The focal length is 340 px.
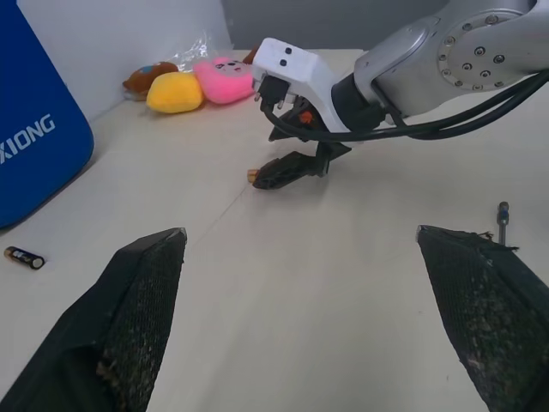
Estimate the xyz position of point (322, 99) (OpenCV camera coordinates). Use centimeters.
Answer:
(3.4, -7.9, 25.0)

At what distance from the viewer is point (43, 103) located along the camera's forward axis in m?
0.395

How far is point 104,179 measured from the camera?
1.433 feet

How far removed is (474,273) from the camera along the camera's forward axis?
0.074m

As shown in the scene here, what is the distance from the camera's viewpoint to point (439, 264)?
0.090m

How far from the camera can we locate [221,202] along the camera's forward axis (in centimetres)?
35.4

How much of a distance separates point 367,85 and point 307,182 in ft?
0.429

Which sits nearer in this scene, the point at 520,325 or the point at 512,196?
the point at 520,325

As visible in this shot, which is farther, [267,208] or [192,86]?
[192,86]

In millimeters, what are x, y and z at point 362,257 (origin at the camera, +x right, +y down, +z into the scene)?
(69, 40, 270)

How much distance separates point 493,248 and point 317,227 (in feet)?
0.752

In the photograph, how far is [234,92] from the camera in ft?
1.680

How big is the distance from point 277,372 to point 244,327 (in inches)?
1.61

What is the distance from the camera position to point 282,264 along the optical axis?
27.7cm

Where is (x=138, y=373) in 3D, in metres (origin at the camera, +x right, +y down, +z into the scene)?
(-0.027, 0.034, 0.067)

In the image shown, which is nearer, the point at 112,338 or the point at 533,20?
the point at 112,338

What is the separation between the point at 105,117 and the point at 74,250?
35.6cm

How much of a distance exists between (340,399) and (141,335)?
0.164 metres

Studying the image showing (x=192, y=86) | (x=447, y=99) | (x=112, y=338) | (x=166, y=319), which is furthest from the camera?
(x=192, y=86)

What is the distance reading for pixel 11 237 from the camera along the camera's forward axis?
0.372 m

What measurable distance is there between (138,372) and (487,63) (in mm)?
234

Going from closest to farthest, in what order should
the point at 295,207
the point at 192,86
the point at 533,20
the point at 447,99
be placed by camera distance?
the point at 533,20 < the point at 447,99 < the point at 295,207 < the point at 192,86

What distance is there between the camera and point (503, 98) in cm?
20.8
